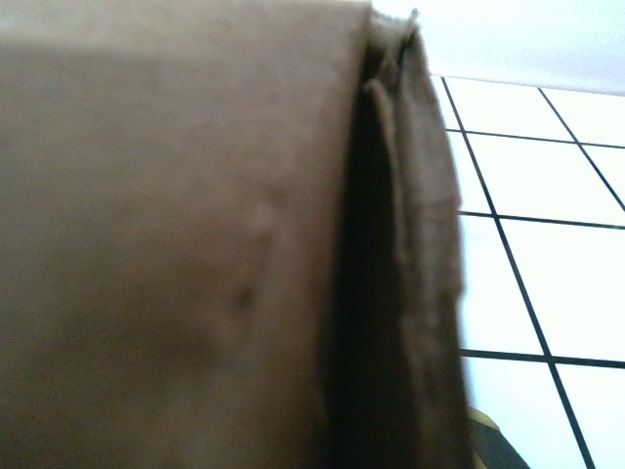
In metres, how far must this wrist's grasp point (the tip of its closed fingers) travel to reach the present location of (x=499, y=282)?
0.163

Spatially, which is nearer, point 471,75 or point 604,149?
point 604,149

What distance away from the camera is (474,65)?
0.412 metres

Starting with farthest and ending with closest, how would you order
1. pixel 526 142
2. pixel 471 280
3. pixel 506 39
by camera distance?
pixel 506 39
pixel 526 142
pixel 471 280

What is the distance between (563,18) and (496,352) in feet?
1.208

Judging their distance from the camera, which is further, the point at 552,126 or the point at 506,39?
the point at 506,39

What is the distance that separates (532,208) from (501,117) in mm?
117

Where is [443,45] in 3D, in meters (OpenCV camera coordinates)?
(0.138, -0.202, 0.400)

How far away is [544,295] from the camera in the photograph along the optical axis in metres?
0.215

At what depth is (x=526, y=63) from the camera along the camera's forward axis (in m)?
0.409

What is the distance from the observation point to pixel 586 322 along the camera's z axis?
0.204 metres

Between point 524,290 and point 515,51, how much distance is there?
0.307 metres

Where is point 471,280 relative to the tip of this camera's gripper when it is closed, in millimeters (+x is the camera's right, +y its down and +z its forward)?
(88, -10, 124)

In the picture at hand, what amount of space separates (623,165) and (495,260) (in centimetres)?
17.7

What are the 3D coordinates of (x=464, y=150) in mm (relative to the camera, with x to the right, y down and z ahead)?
(120, -69, 303)

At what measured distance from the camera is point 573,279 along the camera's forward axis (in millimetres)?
224

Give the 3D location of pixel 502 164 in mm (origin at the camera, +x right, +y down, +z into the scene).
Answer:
(146, -57, 294)

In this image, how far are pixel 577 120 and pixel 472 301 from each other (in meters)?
0.253

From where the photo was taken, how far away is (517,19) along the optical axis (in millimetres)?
380

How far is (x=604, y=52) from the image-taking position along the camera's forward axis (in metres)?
0.400

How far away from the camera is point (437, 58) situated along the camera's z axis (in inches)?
16.08

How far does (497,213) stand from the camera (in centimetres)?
25.7

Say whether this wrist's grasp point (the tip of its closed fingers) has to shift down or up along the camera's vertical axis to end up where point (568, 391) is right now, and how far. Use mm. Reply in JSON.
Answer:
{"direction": "down", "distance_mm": 37}

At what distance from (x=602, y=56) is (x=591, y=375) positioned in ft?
1.242

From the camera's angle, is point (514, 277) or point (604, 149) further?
point (604, 149)

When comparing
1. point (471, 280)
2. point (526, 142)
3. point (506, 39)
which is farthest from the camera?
point (506, 39)
